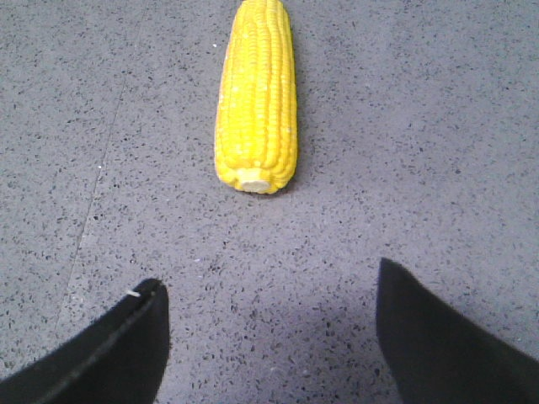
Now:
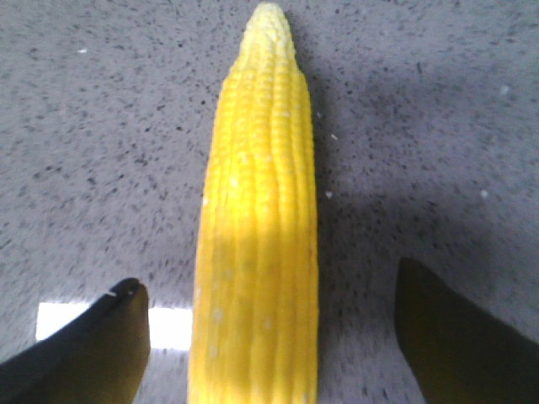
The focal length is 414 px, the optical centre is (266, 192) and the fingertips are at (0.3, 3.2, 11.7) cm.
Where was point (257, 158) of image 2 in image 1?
[258, 23]
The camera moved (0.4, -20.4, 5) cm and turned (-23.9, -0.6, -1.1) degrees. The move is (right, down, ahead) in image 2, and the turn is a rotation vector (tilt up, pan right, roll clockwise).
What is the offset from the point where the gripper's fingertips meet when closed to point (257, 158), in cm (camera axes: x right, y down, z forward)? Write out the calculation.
In image 1: (258, 23)
Lens distortion: small
Without the rotation = (258, 23) rotated by (23.9, 0.6, 1.1) degrees = (267, -238)
Shift in y = -238 - 158 = -396 px
Pixels from centre = -238 - 192 = -430 px
Depth = (focal length * move down - pixels from centre * move ahead) / shift = (414 * (-20.4) - (-430) * 5) / (-396) = (-8445.6 - (-2150)) / (-396) = -6295.6 / (-396) = 15.9 cm
Right of the camera = (x - centre x) * depth / focal length = (257 - 266) * 15.9 / 414 = -0.3 cm
Down from the camera = (y - centre y) * depth / focal length = (158 - 192) * 15.9 / 414 = -1.3 cm
From the fingertips = (right, down, depth) - fingertips = (-0.3, -1.3, 15.9) - (0.3, 3.2, 11.7) = (-0.6, -4.5, 4.2) cm
Between the fingers? no
